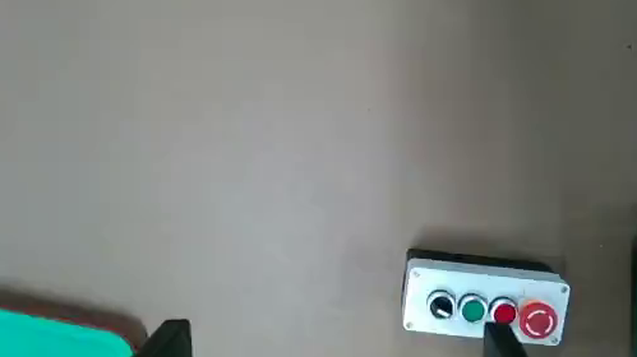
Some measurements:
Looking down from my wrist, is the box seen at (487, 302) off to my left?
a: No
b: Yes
a
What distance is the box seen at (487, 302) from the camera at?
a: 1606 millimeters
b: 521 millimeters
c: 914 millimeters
b
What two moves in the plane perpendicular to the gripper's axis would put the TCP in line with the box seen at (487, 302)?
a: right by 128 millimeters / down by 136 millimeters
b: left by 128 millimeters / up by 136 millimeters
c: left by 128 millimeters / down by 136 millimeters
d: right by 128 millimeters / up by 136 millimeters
a
